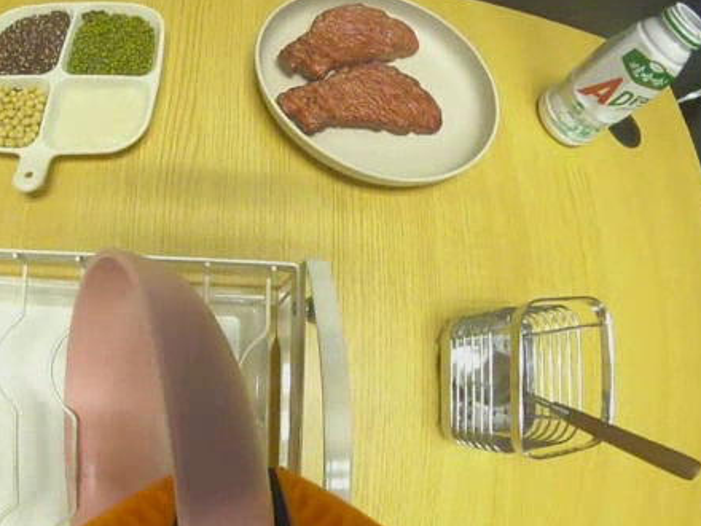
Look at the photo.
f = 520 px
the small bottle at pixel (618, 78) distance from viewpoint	0.359 m
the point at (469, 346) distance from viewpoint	0.326 m
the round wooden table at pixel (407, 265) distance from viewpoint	0.382 m
